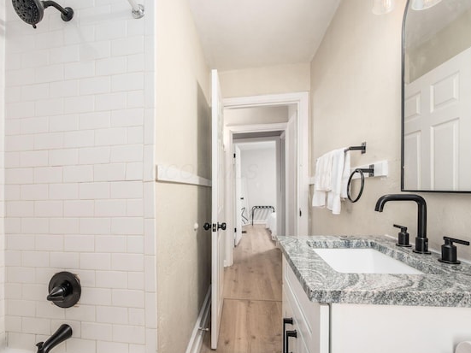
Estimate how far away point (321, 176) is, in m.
1.665
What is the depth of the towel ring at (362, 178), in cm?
125.1
